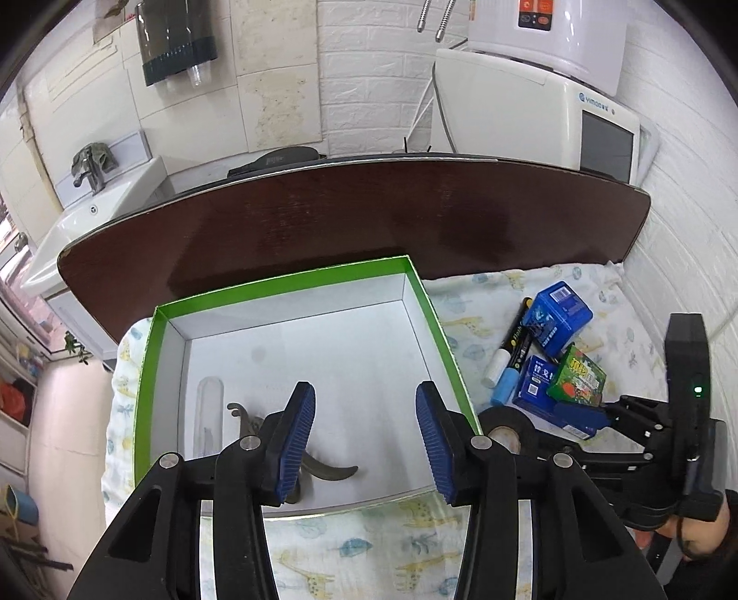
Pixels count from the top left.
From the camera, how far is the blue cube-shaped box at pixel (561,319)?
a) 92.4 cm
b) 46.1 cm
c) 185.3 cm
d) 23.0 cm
d
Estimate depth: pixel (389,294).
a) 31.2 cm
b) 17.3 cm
a
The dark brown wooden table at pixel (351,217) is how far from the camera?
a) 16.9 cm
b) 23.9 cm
b
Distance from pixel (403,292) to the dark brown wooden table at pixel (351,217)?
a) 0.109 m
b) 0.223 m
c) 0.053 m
a
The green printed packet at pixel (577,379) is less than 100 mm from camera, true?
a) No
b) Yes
a
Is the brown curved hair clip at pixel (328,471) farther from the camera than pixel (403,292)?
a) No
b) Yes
a
